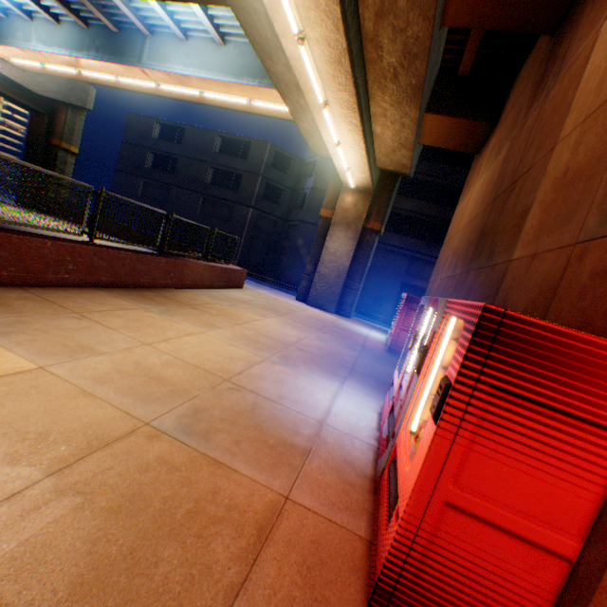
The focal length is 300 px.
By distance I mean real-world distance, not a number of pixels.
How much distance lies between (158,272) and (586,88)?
9209 mm

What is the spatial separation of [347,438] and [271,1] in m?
7.34

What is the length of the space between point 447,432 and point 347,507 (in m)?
1.50

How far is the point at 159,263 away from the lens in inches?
340

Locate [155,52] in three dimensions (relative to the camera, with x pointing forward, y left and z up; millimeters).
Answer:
(12414, 6071, 10261)

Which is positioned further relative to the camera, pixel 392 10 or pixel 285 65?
pixel 285 65

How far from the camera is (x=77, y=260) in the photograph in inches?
252

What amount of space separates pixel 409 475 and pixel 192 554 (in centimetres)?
146

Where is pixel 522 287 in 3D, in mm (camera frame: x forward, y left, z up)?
(3391, -2442, 175)

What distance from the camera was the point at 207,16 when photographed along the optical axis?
1045 cm

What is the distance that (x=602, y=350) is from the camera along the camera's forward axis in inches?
60.3

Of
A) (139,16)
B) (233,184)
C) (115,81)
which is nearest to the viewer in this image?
(139,16)

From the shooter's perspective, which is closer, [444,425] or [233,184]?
[444,425]

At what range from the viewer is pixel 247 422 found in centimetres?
353

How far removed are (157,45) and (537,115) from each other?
14.3m

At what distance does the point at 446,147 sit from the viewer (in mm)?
11344

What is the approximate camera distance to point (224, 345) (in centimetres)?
584

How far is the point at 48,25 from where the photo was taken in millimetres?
13922

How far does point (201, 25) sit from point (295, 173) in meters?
18.6

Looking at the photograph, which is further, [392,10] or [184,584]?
[392,10]

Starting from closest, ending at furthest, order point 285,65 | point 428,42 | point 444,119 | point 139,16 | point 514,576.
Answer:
point 514,576 → point 428,42 → point 285,65 → point 444,119 → point 139,16

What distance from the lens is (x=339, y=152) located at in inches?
422

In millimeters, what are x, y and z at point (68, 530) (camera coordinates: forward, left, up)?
(1824, 1411, -1365)
